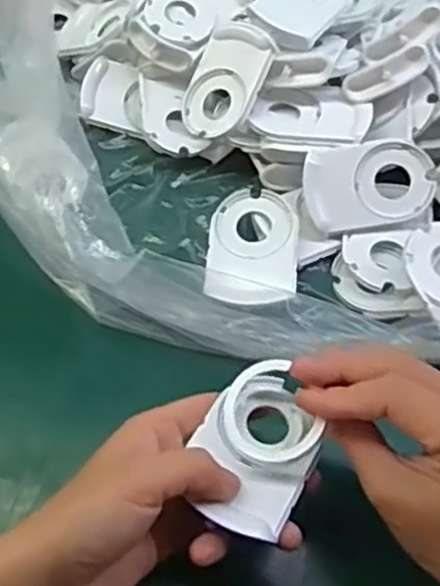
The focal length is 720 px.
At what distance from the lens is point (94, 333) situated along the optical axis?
1.607 feet

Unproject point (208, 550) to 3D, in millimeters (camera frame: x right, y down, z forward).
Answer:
(-7, 118, 344)

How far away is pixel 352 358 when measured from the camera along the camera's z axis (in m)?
0.35

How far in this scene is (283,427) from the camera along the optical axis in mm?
384

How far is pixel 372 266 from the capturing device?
0.49m

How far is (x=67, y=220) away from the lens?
0.46 metres

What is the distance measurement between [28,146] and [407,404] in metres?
0.32

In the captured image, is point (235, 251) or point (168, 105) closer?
point (235, 251)

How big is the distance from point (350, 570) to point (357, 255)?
19.4cm

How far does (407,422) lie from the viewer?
324mm

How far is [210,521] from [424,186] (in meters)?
0.27

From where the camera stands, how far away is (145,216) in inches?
20.00

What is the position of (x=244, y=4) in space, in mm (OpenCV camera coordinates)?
(19, -223, 541)

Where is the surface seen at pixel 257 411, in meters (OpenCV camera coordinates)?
(0.019, 0.061, 0.387)

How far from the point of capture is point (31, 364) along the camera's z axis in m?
0.47

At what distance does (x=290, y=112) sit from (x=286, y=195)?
0.06 meters

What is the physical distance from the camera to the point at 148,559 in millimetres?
357

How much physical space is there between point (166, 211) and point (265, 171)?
77 millimetres

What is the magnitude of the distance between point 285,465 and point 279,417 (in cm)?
2.8
